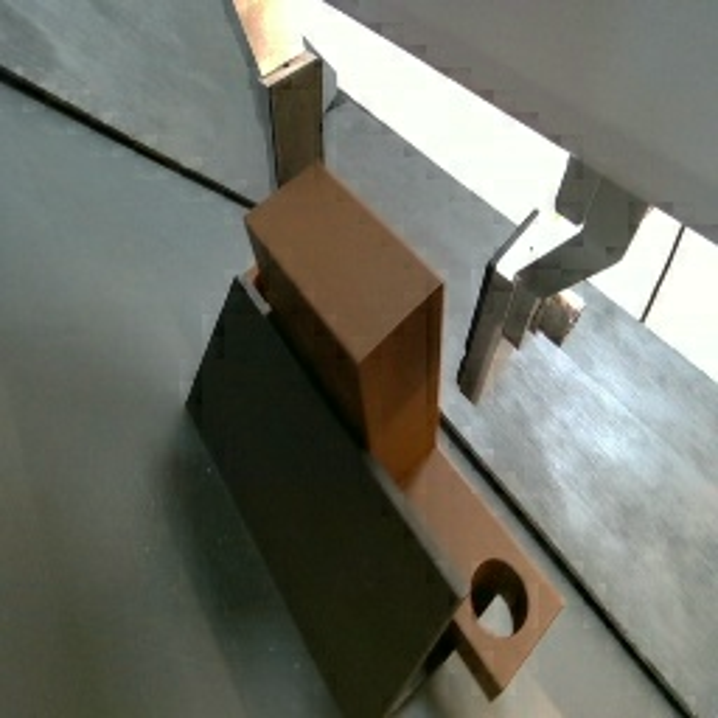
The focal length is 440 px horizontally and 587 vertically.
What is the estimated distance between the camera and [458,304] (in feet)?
1.38

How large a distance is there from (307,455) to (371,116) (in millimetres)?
525

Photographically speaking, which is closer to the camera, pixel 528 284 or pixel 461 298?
pixel 528 284

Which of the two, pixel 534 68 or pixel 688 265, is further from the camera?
pixel 688 265

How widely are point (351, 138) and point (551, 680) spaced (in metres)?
0.50

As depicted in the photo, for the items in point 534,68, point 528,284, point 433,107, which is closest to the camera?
point 534,68

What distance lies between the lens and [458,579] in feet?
0.38

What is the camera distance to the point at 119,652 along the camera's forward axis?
10.5 cm

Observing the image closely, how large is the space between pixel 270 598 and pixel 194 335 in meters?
0.12

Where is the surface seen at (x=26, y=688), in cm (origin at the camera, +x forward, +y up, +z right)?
(9.0, -5.1, -6.7)

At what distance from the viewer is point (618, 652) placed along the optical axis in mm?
273

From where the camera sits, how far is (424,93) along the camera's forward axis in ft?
1.89

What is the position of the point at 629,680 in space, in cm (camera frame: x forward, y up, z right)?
(25.7, -14.1, 16.5)

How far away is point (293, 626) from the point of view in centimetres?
14.1

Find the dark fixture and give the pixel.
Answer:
(309, 534)

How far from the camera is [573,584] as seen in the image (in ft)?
1.00

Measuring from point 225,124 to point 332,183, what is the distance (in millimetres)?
375

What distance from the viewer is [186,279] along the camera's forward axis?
273 mm
